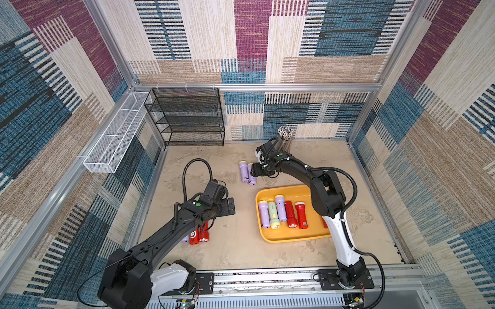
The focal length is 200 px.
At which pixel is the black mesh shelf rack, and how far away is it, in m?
(183, 115), 1.110 m
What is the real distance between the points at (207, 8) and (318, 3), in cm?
40.4
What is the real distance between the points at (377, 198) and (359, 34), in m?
0.78
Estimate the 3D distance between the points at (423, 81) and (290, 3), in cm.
57.4
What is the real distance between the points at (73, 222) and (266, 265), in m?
0.69
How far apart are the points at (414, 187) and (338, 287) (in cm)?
49.9
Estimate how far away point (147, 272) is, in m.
0.41
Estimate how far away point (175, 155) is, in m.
1.17
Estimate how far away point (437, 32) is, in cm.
67.6
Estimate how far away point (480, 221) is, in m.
0.56
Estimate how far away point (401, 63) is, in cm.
83.9
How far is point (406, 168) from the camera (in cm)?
82.9
